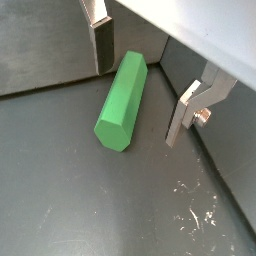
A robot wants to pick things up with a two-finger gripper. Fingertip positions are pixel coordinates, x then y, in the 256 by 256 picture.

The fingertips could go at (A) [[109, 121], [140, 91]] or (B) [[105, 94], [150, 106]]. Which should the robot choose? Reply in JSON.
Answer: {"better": "B", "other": "too_narrow"}

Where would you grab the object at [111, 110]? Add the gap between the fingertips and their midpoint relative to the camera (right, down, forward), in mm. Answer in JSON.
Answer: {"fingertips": [[105, 98], [147, 111]], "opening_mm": 58, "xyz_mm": [1, -24, 205]}

